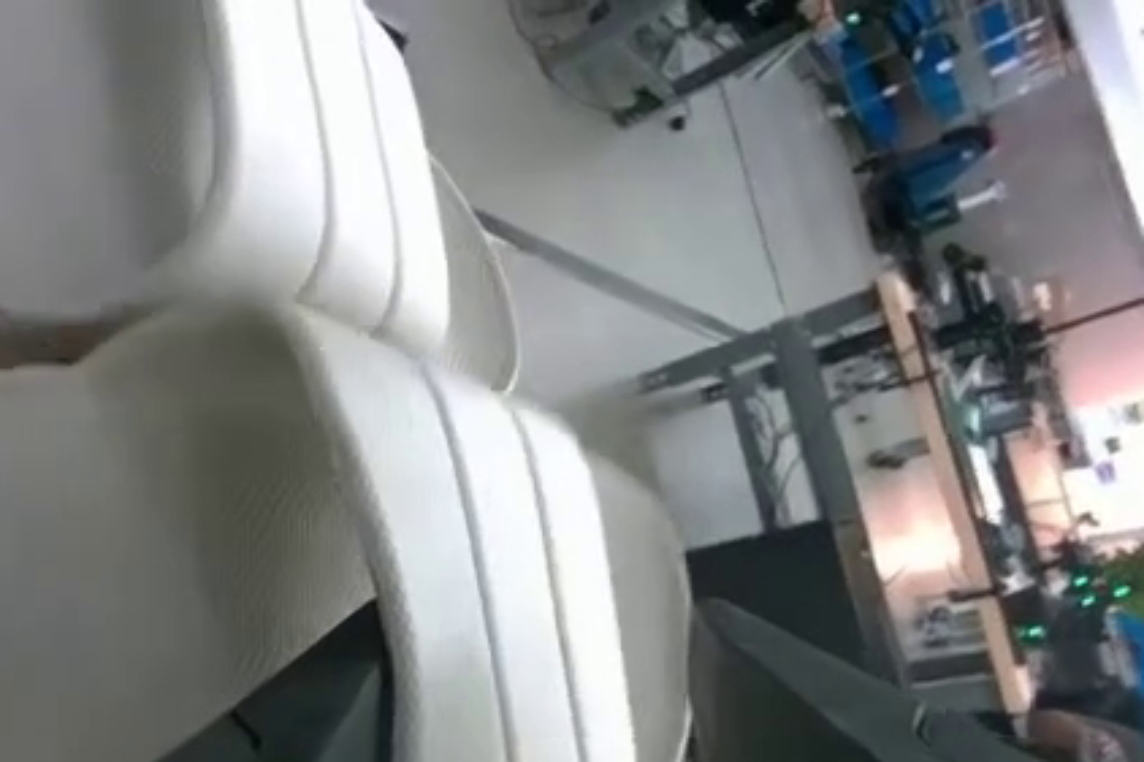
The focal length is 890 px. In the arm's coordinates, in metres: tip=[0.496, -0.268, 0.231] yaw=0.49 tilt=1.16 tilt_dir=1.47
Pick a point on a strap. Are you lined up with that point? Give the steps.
Strap: at (492, 625)
Where the gripper would land if lowered vertically: (572, 631)
Gap right in the picture: about -0.016 m
Gap up in the picture: about -0.004 m
Picture right, in the arm's axes = (cos(yaw), sin(yaw)) = (cos(0.49), sin(0.49)) = (0.882, 0.471)
Picture up, in the arm's axes = (-sin(yaw), cos(yaw)) = (-0.471, 0.882)
Move = gap right * picture right + gap up * picture up = -0.016 * (0.882, 0.471) + (-0.004) * (-0.471, 0.882) = (-0.012, -0.011) m
New position = tip + move = (0.496, -0.268) + (-0.012, -0.011) = (0.484, -0.279) m
Distance to move = sqrt((-0.012)^2 + (-0.011)^2) = 0.016 m
Lined up (within 0.02 m)? 0.016 < 0.02, so yes
